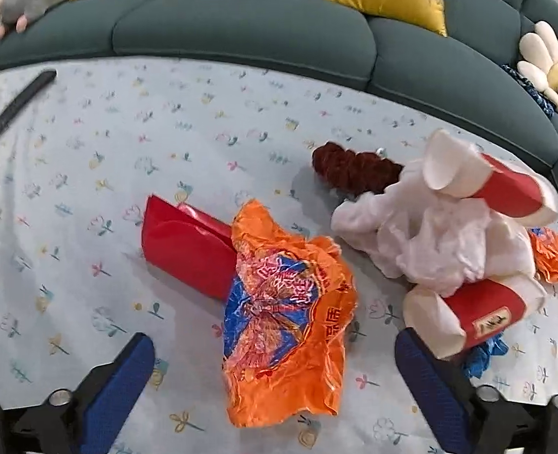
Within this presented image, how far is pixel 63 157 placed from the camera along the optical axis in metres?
0.23

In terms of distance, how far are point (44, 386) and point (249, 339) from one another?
0.14 meters

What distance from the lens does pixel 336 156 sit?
0.756ft

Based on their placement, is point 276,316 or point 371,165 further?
point 371,165

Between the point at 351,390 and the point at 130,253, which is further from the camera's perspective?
the point at 130,253

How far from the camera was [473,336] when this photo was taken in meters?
0.14

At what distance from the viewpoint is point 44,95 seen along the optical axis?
0.961 feet

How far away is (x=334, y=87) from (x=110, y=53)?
68.7 centimetres

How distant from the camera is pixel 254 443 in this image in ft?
0.46

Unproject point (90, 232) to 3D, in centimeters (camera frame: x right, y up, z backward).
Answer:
(-14.2, -0.2, -19.9)

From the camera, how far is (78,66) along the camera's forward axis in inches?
13.15

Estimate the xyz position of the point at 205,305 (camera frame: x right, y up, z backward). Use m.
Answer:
(-0.047, -0.049, -0.184)

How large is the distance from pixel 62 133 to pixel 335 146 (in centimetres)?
27.9

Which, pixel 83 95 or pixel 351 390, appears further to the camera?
pixel 83 95

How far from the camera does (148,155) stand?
249mm

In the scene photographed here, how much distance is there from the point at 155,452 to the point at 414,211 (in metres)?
0.21

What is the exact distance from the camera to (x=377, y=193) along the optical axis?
0.719 ft
